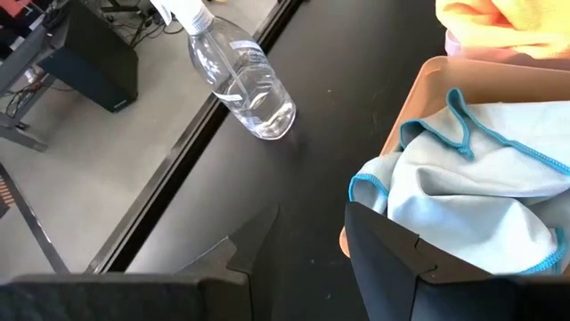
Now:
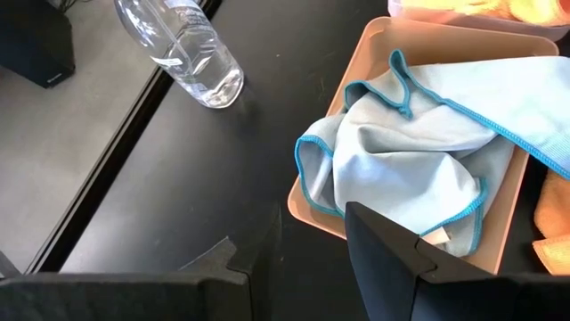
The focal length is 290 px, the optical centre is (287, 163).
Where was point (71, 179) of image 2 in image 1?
[125, 196]
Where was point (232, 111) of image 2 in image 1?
[283, 143]
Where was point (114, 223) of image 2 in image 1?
[166, 244]
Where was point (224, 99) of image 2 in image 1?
[277, 131]
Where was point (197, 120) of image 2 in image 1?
[249, 150]
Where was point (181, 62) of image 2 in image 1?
[241, 98]
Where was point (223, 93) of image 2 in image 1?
[275, 125]
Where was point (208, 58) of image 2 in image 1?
[265, 93]
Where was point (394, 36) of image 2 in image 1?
[452, 74]
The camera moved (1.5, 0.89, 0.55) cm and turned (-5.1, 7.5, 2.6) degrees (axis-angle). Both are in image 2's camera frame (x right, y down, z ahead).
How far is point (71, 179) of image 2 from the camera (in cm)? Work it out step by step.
In image 1: (125, 196)
Lens distortion: small
Without the rotation = (125, 196) rotated by (5.1, -7.5, -2.6) degrees = (74, 181)
Parallax in x = 74 − 71 = 3 px, too small to triangulate
Estimated depth ≈ 166.9 cm
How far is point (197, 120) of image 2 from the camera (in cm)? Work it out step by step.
In image 1: (249, 150)
Lens distortion: small
Without the rotation = (249, 150) rotated by (5.1, -7.5, -2.6) degrees = (208, 126)
Parallax in x = 208 − 197 = 11 px
Pixels from centre = 208 − 287 = -79 px
Depth = (focal length × move right − pixels from centre × move ahead) ÷ parallax = (290 × 1.5 − (-79) × 0.55) ÷ 11 = (435 − (-43.45)) ÷ 11 = 478.45 ÷ 11 = 43.5 cm
